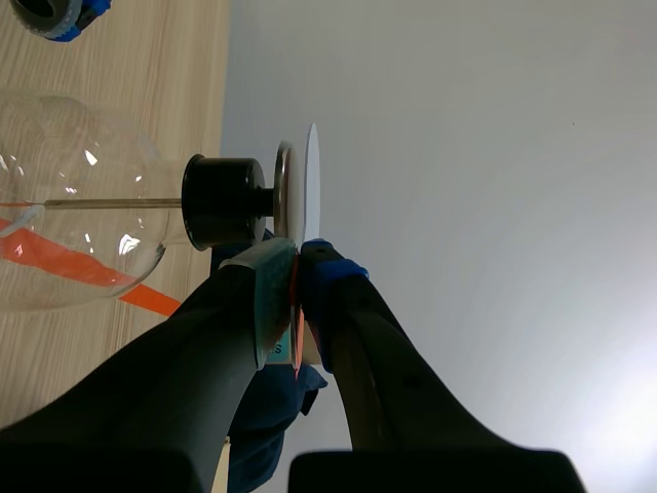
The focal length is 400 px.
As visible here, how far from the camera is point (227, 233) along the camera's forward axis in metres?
0.152

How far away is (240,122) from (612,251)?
93.3 centimetres

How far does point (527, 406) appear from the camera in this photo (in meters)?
1.229

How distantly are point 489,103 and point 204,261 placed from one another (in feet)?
2.142

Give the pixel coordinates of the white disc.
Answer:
(310, 184)

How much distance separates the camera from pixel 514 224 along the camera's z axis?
3.094 ft

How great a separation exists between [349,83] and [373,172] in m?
0.188

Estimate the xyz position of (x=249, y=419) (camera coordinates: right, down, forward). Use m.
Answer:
(-0.115, 0.237, 0.540)

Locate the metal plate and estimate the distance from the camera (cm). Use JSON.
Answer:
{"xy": [279, 191], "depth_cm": 14.0}

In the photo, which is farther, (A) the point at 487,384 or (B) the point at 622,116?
(A) the point at 487,384

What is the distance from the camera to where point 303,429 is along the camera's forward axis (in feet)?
4.345

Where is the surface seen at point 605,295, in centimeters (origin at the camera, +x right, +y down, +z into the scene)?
(70.8, 13.5, 104.0)

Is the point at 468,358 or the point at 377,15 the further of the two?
the point at 468,358

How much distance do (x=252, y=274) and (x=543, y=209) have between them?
97.9cm

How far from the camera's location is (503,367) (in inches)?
45.19

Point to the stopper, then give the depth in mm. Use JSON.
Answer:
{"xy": [223, 201], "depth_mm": 145}

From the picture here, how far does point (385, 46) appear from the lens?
766 millimetres

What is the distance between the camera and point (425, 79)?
2.611 ft

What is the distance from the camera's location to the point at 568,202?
36.35 inches

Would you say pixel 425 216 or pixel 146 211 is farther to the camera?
pixel 425 216
